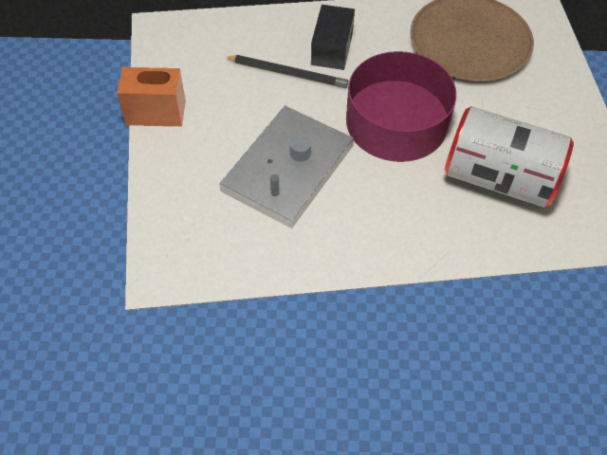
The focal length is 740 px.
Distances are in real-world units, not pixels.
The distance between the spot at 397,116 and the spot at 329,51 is 11.0 cm.
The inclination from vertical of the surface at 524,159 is 52 deg.
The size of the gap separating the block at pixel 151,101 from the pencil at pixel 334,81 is 7.6 cm.
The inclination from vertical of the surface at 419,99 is 90 deg.
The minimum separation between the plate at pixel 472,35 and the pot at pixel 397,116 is 2.9 cm.
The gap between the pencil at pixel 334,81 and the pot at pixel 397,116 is 1.5 cm.
